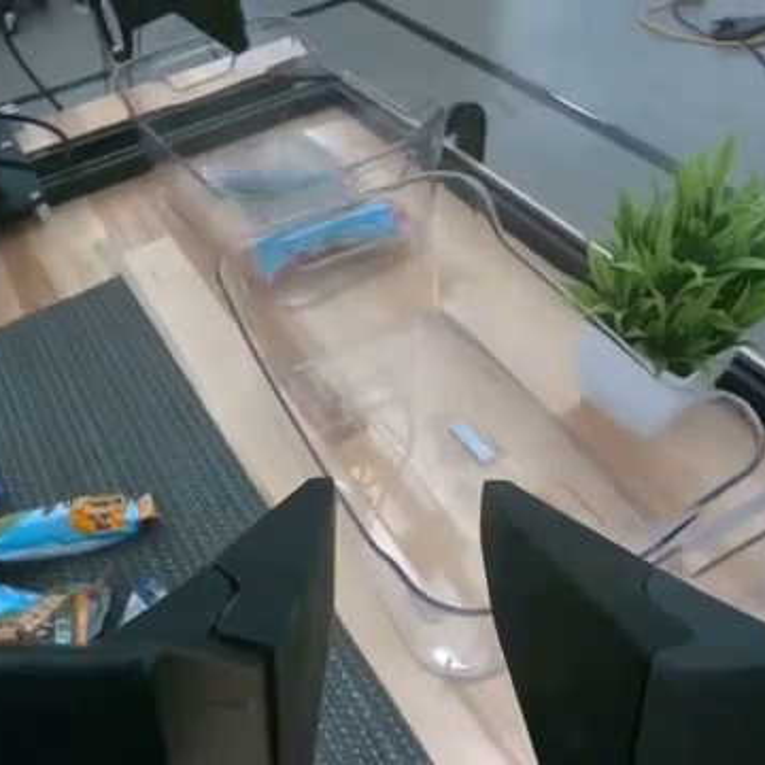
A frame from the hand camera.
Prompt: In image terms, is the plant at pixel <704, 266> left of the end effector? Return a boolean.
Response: False

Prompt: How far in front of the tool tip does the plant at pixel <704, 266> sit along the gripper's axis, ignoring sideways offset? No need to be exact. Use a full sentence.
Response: The approach-axis offset between the TCP and the plant at pixel <704, 266> is 23 cm.

